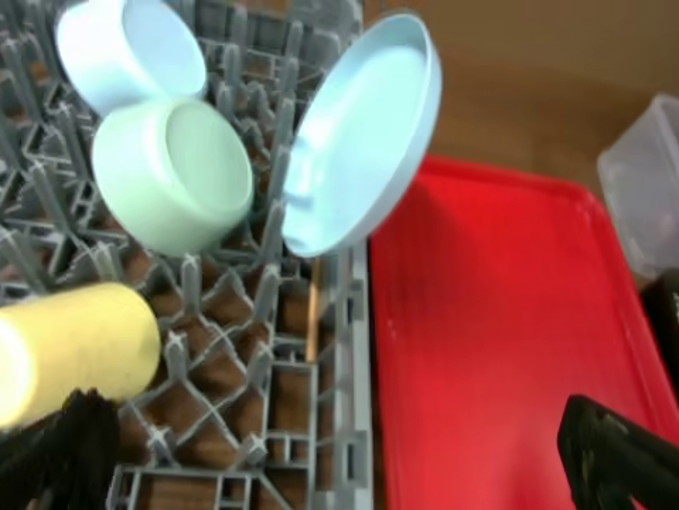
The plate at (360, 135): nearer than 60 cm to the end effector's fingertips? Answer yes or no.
yes
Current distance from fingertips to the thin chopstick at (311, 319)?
approximately 26.7 cm
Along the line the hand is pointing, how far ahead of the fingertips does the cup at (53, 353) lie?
approximately 10.7 cm
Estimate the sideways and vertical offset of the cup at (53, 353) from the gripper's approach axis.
left 13.9 cm, down 6.8 cm
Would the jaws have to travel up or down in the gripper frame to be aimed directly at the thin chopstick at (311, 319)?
down
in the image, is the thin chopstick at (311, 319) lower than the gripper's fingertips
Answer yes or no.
no
